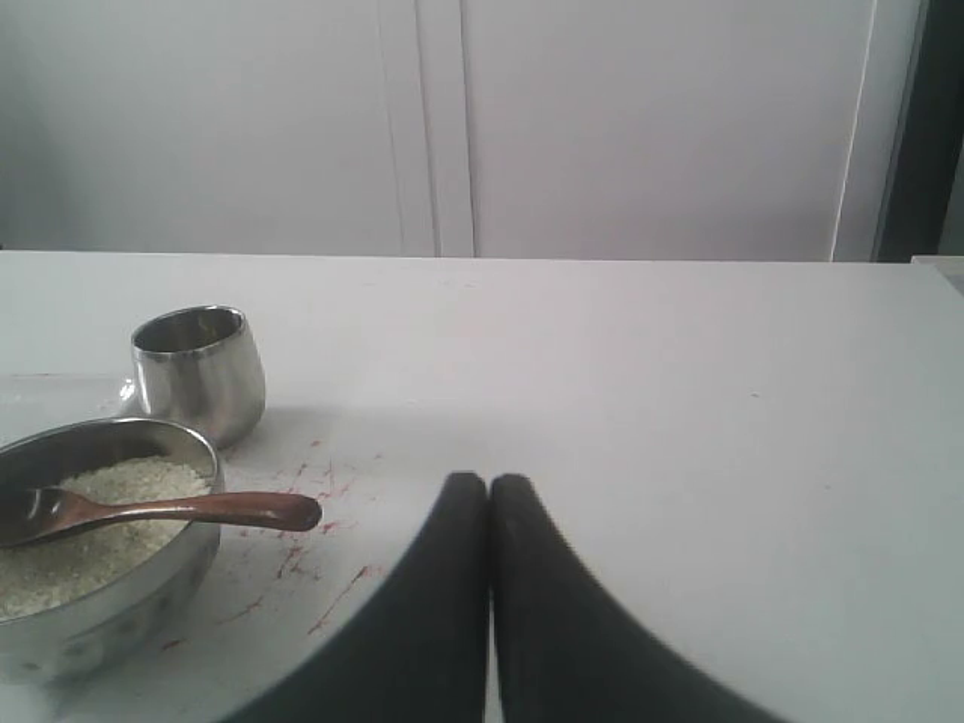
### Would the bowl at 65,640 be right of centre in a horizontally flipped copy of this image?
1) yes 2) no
1

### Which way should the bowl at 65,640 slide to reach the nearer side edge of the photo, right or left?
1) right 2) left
2

